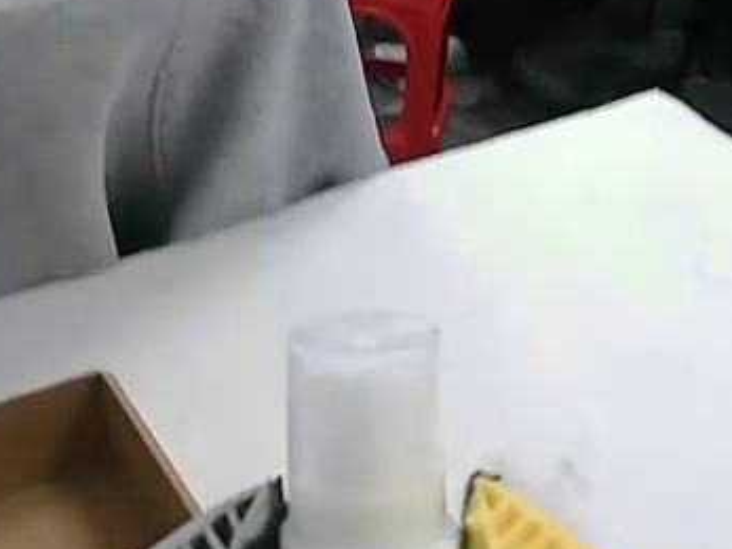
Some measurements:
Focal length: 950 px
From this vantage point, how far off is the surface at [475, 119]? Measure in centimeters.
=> 205.3
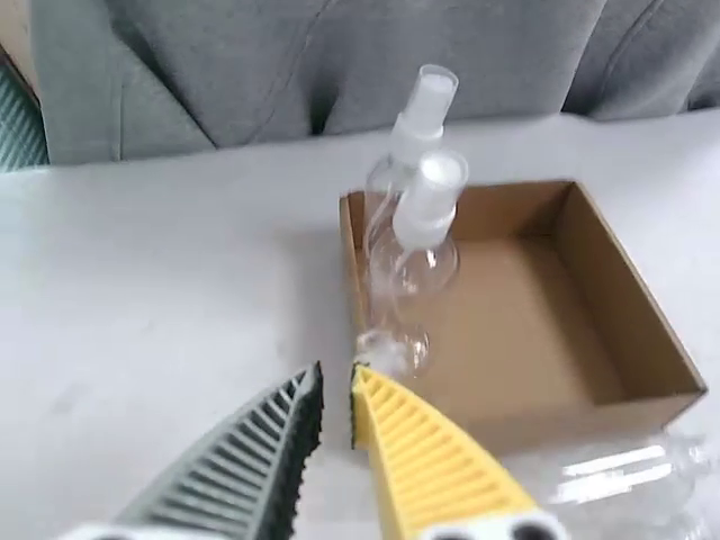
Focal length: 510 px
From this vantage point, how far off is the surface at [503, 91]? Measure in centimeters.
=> 44.0
